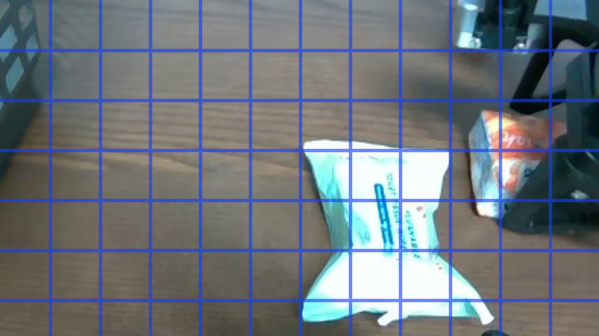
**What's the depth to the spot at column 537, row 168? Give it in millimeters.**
The camera is 264 mm from the spot at column 537, row 168.

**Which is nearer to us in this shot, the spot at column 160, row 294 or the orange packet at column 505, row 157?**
The spot at column 160, row 294, by the look of it.

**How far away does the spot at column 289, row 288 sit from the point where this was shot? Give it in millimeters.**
Around 251 mm.

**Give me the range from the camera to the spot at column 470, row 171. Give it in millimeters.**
The camera is 328 mm from the spot at column 470, row 171.

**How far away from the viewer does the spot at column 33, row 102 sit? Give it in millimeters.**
I'd say 324 mm.

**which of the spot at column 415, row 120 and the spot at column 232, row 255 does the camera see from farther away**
Farther: the spot at column 415, row 120

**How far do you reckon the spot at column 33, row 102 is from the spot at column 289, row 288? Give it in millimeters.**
223 mm

